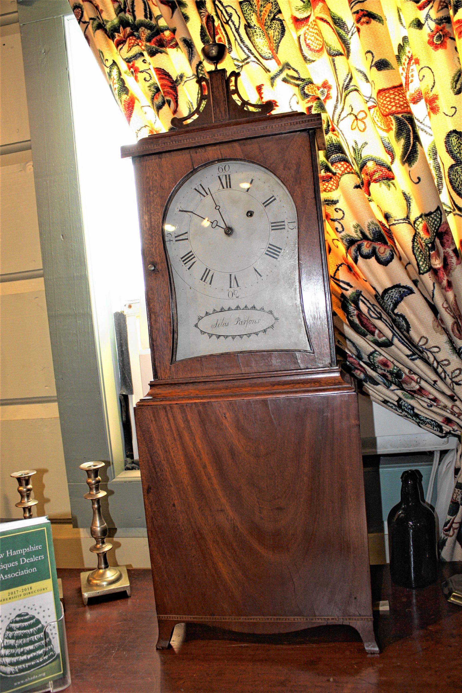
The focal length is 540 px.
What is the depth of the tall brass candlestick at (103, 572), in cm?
112.4
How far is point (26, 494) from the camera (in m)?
1.087
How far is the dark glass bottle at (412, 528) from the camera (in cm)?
104.1
